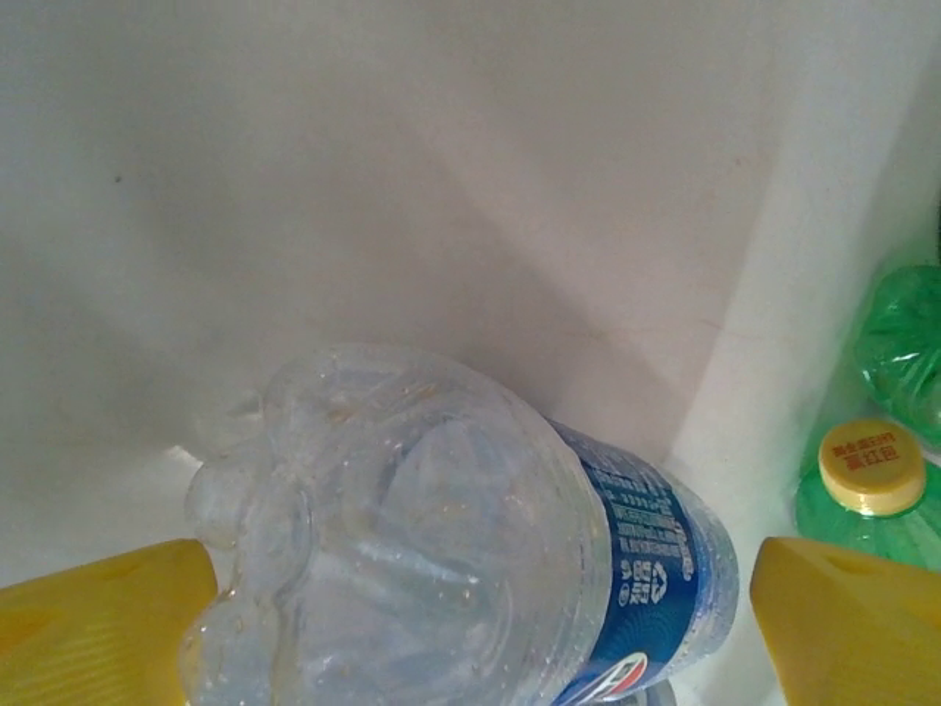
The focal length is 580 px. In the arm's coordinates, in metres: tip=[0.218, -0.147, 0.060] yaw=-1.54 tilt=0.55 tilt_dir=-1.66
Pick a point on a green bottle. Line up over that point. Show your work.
Green bottle: pixel (897, 352)
Going straight down, the gripper lands at: (480, 567)
Gap right in the picture ≈ 0.173 m
Gap up in the picture ≈ -0.021 m, after correcting for the viewing angle (in raw pixels, the point is above the landing spot)
Picture right, in the arm's axes = (cos(yaw), sin(yaw)) = (cos(-1.54), sin(-1.54)) = (0.031, -1.000)
Picture up, in the arm's axes = (-sin(yaw), cos(yaw)) = (1.000, 0.031)
Move = gap right × picture right + gap up × picture up = 0.173 × (0.031, -1.000) + (-0.021) × (1.000, 0.031) = (-0.016, -0.174) m
Goal = tip + move = (0.218, -0.147) + (-0.016, -0.174) = (0.202, -0.321) m
Distance to move = √((-0.016)² + (-0.174)²) = 0.175 m
Lined up already (within 0.02 m)? 0.175 ≥ 0.02, so no
